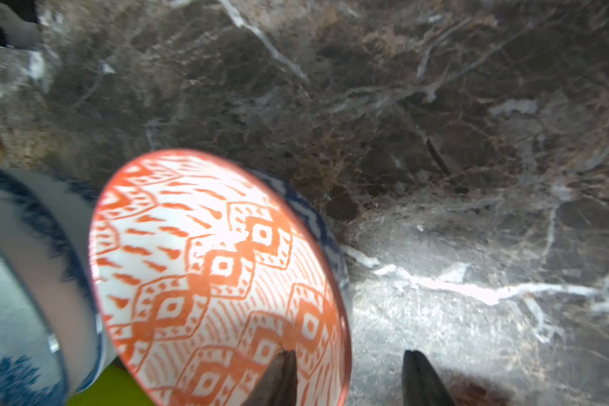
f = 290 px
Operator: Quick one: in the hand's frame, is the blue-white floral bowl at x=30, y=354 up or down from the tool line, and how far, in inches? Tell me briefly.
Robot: Move the gripper 2.4 in down.
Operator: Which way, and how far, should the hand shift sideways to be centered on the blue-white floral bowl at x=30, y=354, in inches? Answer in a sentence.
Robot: To be in line with the blue-white floral bowl at x=30, y=354, the fingertips should slide 7.3 in to the left.
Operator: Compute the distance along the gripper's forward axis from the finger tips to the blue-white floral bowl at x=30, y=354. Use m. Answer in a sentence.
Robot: The approach depth from the fingertips to the blue-white floral bowl at x=30, y=354 is about 0.047 m.
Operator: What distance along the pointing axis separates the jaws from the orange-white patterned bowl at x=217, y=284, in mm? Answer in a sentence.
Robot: Moving straight along its axis, the tool tip reaches the level of the orange-white patterned bowl at x=217, y=284 after 45 mm.
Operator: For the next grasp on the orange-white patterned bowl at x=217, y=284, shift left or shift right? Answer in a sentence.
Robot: The lateral correction needed for the orange-white patterned bowl at x=217, y=284 is to the left.
